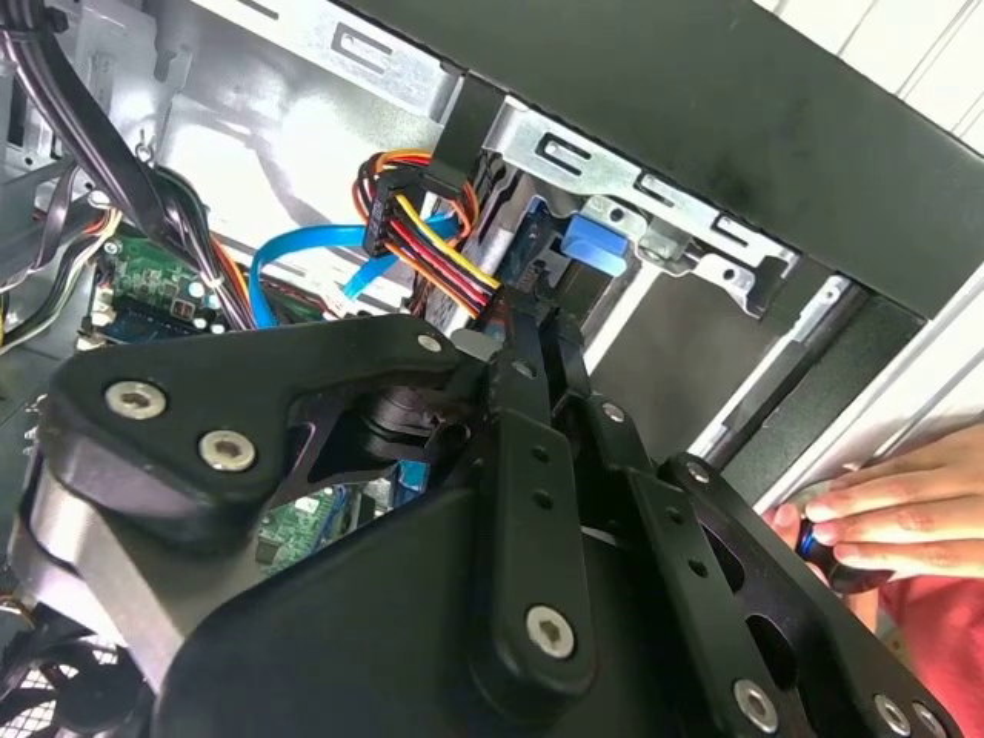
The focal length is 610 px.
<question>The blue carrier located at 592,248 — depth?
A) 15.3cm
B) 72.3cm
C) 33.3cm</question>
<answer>A)</answer>
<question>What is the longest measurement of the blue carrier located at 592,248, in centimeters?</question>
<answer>1.8cm</answer>
